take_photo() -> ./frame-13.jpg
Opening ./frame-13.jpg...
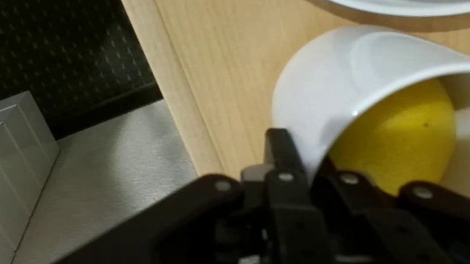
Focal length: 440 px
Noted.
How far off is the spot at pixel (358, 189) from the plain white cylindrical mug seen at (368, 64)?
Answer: About 54 mm.
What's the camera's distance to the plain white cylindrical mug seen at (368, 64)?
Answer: About 159 mm.
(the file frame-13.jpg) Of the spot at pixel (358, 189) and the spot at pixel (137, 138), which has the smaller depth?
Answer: The spot at pixel (358, 189).
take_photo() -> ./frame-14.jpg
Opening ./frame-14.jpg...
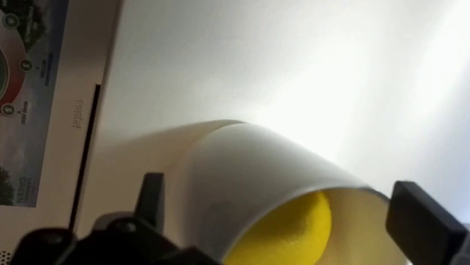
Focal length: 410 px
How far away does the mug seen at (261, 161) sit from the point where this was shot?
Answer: About 187 mm.
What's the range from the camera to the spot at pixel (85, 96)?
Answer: About 375 mm.
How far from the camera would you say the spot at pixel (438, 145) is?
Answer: About 312 mm.
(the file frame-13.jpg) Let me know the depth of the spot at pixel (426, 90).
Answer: About 183 mm.
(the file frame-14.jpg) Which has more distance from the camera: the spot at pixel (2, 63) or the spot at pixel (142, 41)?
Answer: The spot at pixel (2, 63).
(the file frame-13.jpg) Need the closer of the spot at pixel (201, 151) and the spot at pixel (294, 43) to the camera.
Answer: The spot at pixel (294, 43).
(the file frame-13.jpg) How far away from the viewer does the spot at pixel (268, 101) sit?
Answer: About 232 mm.
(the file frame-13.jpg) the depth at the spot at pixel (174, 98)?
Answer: About 263 mm.
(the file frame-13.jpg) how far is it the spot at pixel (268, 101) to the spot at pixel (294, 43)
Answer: About 32 mm.
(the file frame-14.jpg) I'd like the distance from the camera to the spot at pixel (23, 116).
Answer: About 360 mm.
